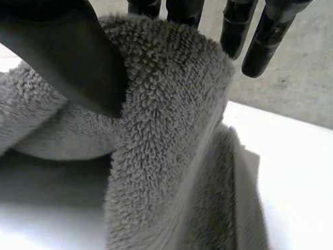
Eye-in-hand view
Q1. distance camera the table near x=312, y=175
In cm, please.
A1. around 40.3 cm

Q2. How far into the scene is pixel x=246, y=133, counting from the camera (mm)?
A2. around 508 mm

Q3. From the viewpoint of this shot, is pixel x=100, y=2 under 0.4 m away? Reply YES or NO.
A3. NO

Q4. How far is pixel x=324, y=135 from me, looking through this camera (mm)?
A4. around 557 mm

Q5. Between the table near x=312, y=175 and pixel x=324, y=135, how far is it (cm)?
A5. around 19.4 cm

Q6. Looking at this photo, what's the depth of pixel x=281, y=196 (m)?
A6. around 0.346 m

